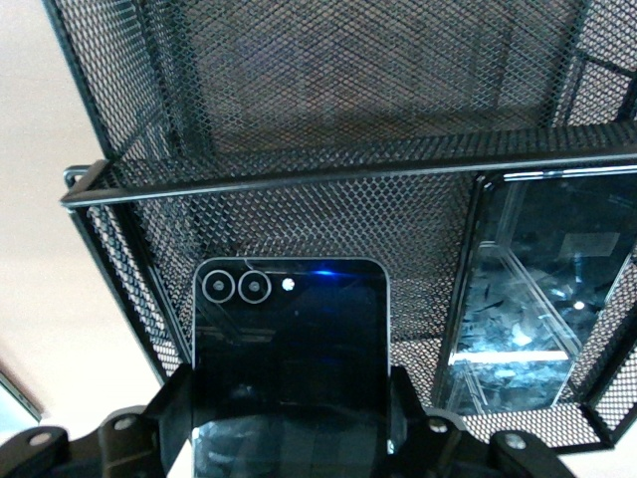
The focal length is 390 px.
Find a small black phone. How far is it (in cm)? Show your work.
Position in the image: (291, 333)
Endpoints: (193, 367), (388, 367)
Size in pixels = 388 − 193 = 195 px
True size ≈ 7.3 cm
Depth = focal length × true size ÷ size in pixels = 390 × 7.3 ÷ 195 = 14.6 cm
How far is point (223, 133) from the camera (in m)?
0.258
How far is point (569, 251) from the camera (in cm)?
15.7
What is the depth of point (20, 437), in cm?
10.1
